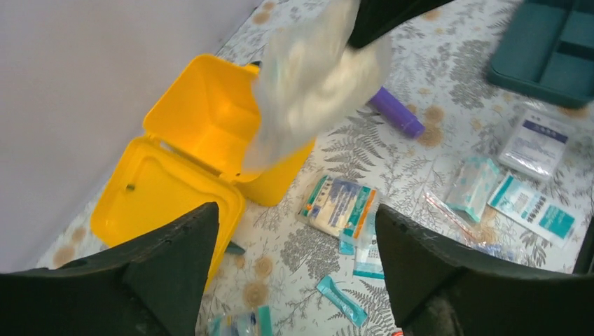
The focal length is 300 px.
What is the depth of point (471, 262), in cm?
7.6
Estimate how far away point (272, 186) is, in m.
0.430
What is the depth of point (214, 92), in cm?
54.7
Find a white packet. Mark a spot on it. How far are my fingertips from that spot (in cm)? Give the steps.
Where the fingertips would meet: at (294, 209), depth: about 14.9 cm
White packet: at (320, 78), depth: about 16.5 cm
Ahead = object depth - fingertip depth = 16.5 - 14.9 = 1.6 cm
Right of the fingertips: about 1.4 cm
Down from the fingertips: about -7.0 cm
Distance = sqrt(ahead^2 + right^2 + down^2) = sqrt(1.6^2 + 1.4^2 + (-7.0)^2) = 7.3 cm
